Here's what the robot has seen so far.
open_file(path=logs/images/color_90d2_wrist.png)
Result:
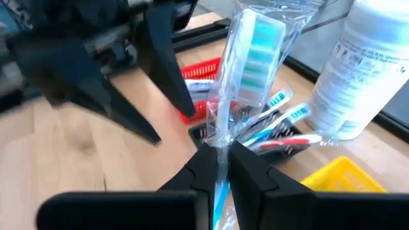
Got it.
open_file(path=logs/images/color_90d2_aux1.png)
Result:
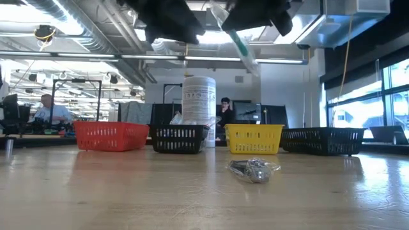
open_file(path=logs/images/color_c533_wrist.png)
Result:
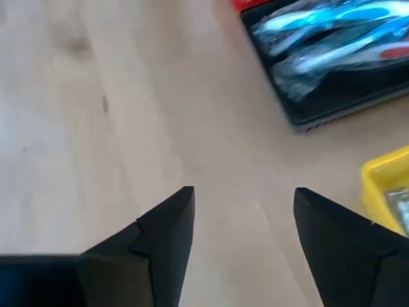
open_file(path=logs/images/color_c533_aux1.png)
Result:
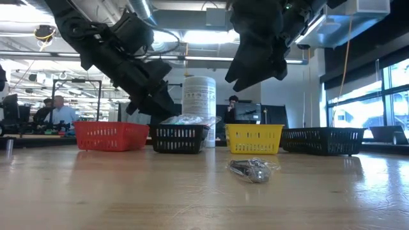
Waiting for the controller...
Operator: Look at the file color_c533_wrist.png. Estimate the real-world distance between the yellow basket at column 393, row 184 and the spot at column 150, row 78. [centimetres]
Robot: Straight line: 23.6 centimeters.
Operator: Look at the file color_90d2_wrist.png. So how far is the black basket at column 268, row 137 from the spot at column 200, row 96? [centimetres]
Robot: It comes to 16.5 centimeters.
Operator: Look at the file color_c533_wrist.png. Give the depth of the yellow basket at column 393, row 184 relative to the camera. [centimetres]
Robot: Close to 19.9 centimeters.
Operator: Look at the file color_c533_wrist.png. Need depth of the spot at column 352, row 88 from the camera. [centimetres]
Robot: I'd say 23.0 centimeters.
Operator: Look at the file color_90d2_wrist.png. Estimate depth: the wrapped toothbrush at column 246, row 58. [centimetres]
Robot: It's roughly 9.6 centimeters from the lens.
